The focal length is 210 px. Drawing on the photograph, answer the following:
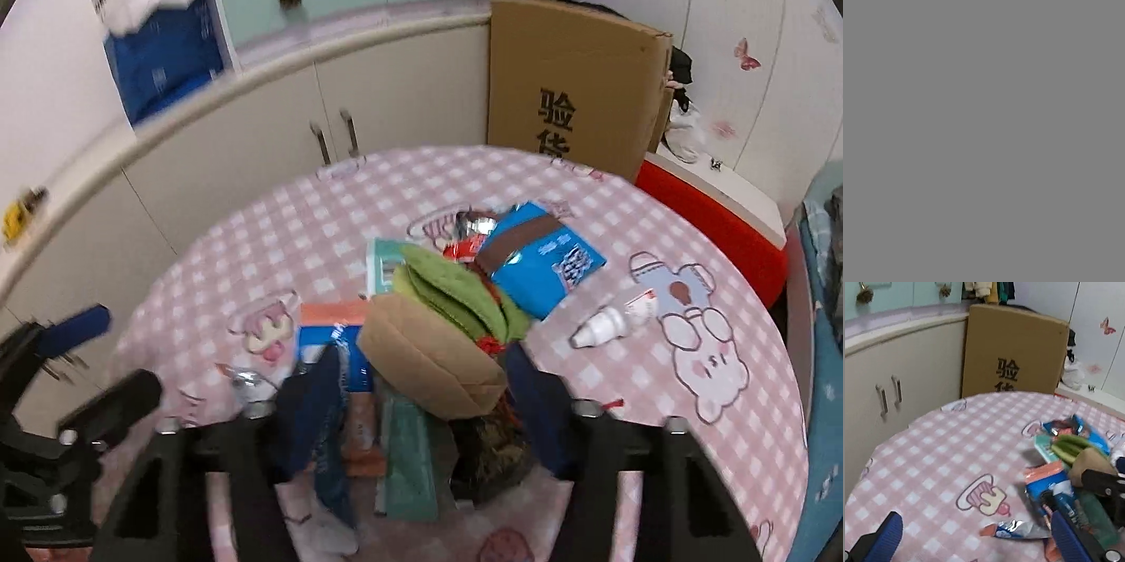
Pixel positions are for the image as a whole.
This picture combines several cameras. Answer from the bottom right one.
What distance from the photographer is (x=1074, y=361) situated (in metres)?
1.32

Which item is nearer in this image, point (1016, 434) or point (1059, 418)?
point (1016, 434)

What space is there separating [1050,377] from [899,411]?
0.65 m

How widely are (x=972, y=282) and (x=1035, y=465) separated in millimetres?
1015

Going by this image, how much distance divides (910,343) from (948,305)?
0.43 meters

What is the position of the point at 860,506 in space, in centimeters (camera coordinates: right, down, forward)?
(-12.3, 7.9, 16.8)

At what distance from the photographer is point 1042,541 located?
0.542ft

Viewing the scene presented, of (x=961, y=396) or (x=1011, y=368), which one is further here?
(x=961, y=396)

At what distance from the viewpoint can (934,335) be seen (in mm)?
723

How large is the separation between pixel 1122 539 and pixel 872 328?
0.77 m

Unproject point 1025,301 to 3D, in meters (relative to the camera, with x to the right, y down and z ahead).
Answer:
(0.294, -0.884, 1.327)

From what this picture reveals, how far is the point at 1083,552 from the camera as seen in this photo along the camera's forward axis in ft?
0.22

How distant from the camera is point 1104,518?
0.17 meters

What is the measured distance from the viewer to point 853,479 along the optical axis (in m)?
0.52

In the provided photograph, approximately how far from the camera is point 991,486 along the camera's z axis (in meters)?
0.21

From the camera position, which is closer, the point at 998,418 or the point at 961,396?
the point at 998,418

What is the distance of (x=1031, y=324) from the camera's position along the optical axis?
2.601ft
